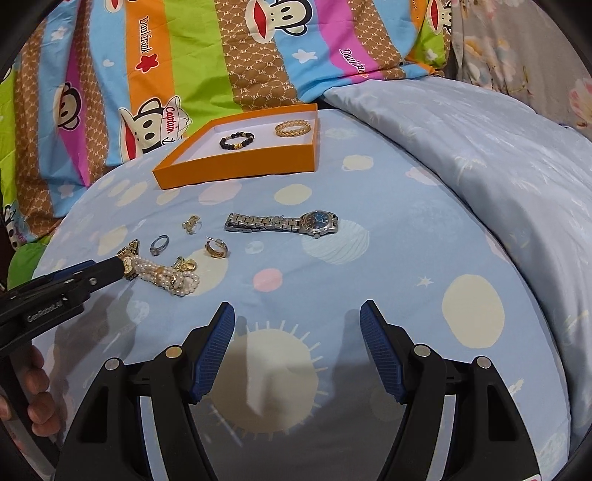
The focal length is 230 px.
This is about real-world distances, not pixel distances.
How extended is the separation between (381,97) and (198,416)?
0.485 meters

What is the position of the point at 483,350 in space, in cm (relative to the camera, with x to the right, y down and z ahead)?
(11.1, 6.1, 9.3)

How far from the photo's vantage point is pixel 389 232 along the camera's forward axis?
6.47 inches

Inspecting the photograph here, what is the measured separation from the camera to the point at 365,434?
0.266 feet

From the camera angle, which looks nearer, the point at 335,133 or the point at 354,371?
the point at 354,371

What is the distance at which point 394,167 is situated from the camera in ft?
0.741

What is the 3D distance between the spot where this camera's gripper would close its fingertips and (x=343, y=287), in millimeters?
32

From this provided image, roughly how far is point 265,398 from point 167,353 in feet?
0.191

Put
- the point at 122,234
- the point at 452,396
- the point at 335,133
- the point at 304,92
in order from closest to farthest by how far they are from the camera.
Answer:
the point at 452,396
the point at 122,234
the point at 335,133
the point at 304,92

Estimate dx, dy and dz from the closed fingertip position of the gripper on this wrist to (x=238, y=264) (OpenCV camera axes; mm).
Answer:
(-43, -25, 32)

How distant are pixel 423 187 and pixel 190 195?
0.822 feet

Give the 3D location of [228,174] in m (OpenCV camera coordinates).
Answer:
(-0.078, -0.084, 0.241)

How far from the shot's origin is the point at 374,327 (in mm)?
95

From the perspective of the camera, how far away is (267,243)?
0.563 ft

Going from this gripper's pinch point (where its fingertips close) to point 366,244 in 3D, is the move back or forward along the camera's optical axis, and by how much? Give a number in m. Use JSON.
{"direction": "forward", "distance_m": 0.030}

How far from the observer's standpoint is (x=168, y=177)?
246 millimetres

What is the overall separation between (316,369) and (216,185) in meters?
0.217

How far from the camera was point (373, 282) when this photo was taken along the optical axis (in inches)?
5.43

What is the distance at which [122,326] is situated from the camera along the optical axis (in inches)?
5.25

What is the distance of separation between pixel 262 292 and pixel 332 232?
6.8cm

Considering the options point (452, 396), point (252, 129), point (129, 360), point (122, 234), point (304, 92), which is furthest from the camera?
point (304, 92)

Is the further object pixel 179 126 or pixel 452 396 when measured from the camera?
pixel 179 126

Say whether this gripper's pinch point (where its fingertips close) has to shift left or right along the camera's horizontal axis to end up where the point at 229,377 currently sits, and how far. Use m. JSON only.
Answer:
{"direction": "left", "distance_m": 0.039}

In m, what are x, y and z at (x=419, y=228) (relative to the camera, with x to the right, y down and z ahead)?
(0.096, -0.016, 0.162)

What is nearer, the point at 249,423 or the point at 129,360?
the point at 249,423

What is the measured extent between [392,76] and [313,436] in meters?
0.748

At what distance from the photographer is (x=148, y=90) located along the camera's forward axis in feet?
1.292
